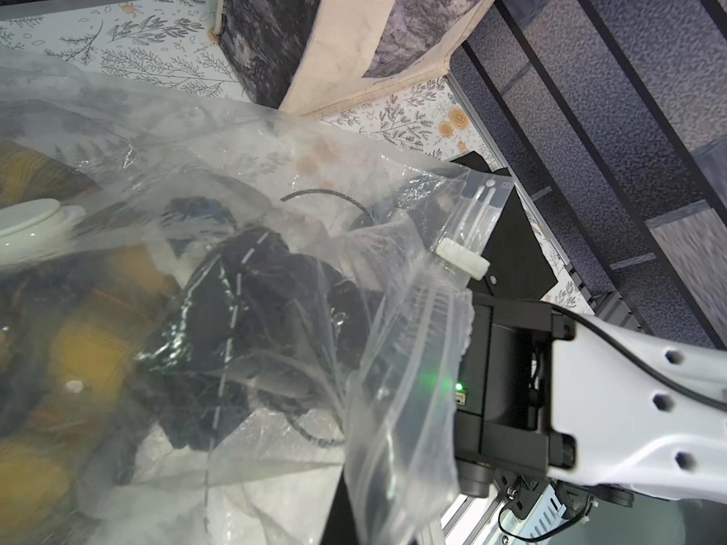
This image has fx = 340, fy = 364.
Q1. need distance the point at (254, 62) to the point at (343, 514)
Measure in centimeters.
A1. approximately 46.5 cm

Q2. The point at (525, 257) — depth, in centimeters?
A2. approximately 53.3 cm

Q3. distance camera the point at (343, 514)
Measure in centimeters.
A3. approximately 6.9 cm

Q4. What's the depth of the point at (254, 62) in this frame, in centimeters?
A4. approximately 41.1 cm

Q5. Need the farther of the point at (683, 275) and the point at (569, 420) from the camera.
A5. the point at (683, 275)

Q6. Can you tell if the point at (651, 180) is more than 100 cm away from the camera? Reply YES or NO.
A6. NO

Q7. Could you tell me how far apart the point at (525, 257) and the point at (447, 133) really are, in centimeters?
A7. approximately 22.8 cm

Q8. Depth estimate for the point at (447, 133), please. Measure in centimeters.
A8. approximately 56.5 cm

